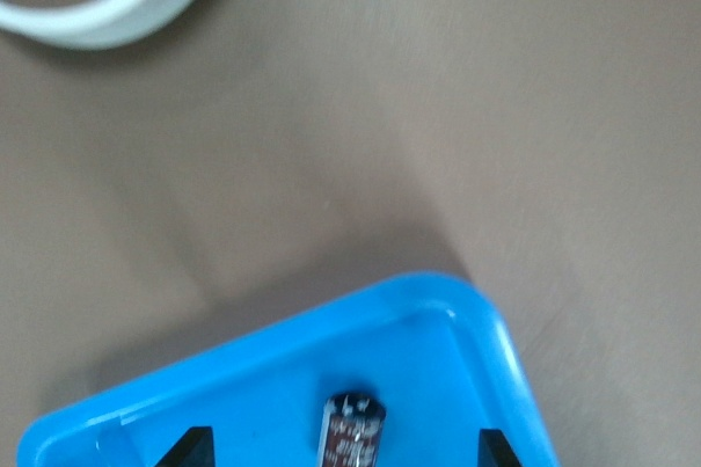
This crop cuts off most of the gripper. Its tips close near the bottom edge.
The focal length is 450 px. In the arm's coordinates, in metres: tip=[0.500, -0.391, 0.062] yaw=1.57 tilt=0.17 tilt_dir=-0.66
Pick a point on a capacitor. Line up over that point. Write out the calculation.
Capacitor: pixel (351, 449)
Where the gripper would land: (366, 379)
Offset right in the image ≈ -0.004 m
Offset up in the image ≈ -0.022 m
Image right, in the arm's axes = (cos(yaw), sin(yaw)) = (cos(1.57), sin(1.57)) = (0.001, 1.000)
Image up, in the arm's axes = (-sin(yaw), cos(yaw)) = (-1.000, 0.001)
Move = offset right × image right + offset up × image up = -0.004 × (0.001, 1.000) + (-0.022) × (-1.000, 0.001) = (0.022, -0.004) m
Target = tip + move = (0.500, -0.391) + (0.022, -0.004) = (0.522, -0.395) m
Distance to move = √(0.022² + (-0.004)²) = 0.022 m
Lined up already (within 0.02 m)? 0.022 ≥ 0.02, so no
